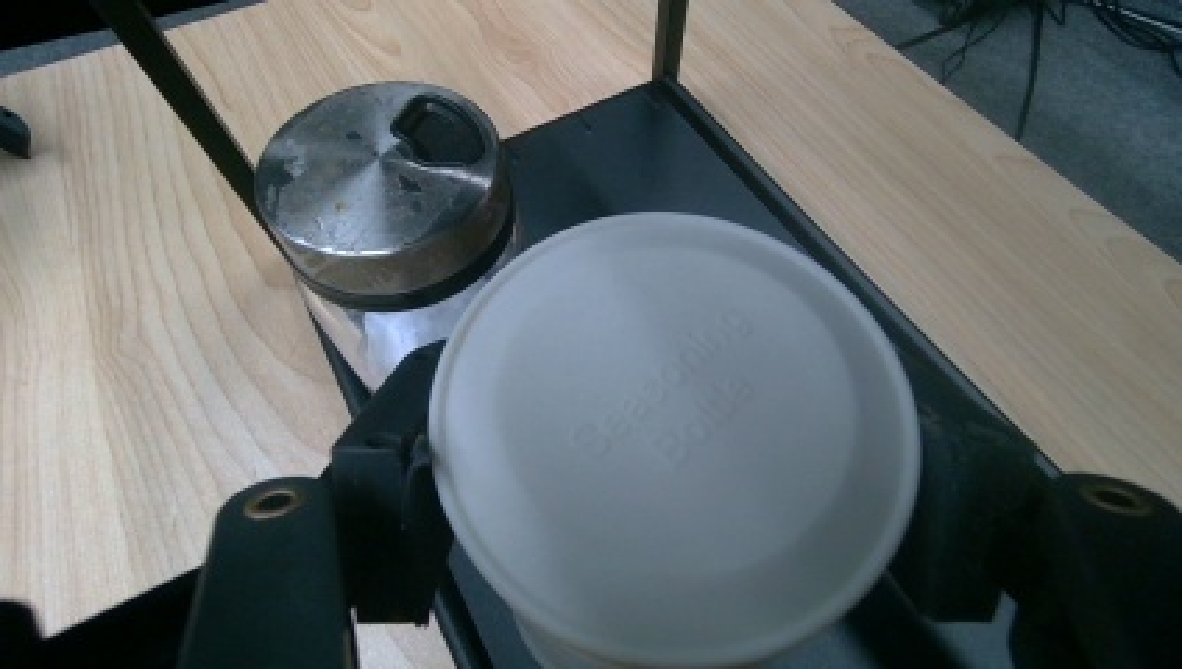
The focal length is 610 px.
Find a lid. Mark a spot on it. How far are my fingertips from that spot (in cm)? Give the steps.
Where the fingertips would meet: pixel (637, 370), depth: about 11.2 cm
Lid: pixel (383, 199), depth: about 12.7 cm
Ahead = object depth - fingertip depth = 12.7 - 11.2 = 1.5 cm
Right of the fingertips: about -5.2 cm
Down from the fingertips: about -3.5 cm
Total distance = sqrt(ahead^2 + right^2 + down^2) = sqrt(1.5^2 + (-5.2)^2 + (-3.5)^2) = 6.4 cm
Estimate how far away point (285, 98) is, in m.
0.320
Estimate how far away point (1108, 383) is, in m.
0.237
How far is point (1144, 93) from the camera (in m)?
1.344
